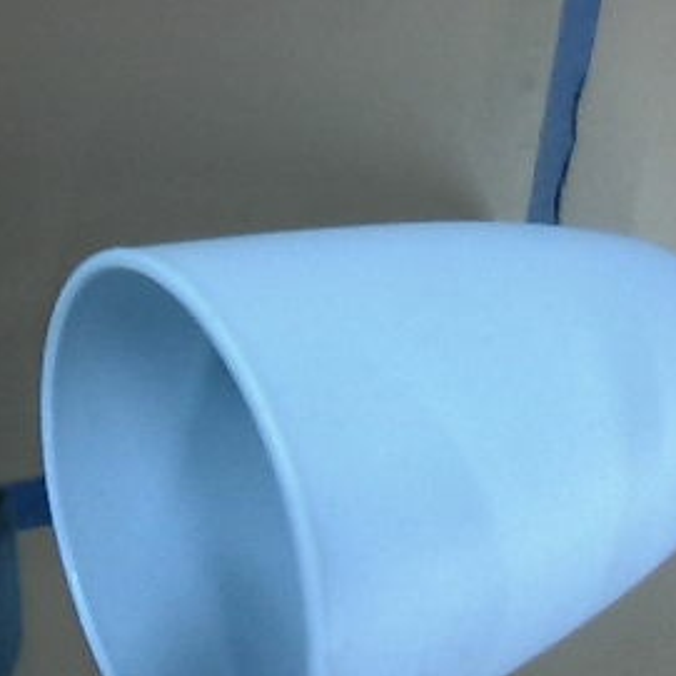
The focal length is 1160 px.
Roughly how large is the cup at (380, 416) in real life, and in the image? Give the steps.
Actual size ≈ 11.5 cm
Endpoints: (75, 601), (658, 249)
Size in pixels = sqrt((658 - 75)^2 + (601 - 249)^2) = 681 px
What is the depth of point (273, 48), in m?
0.204
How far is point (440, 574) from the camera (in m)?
0.143
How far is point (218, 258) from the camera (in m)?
0.159
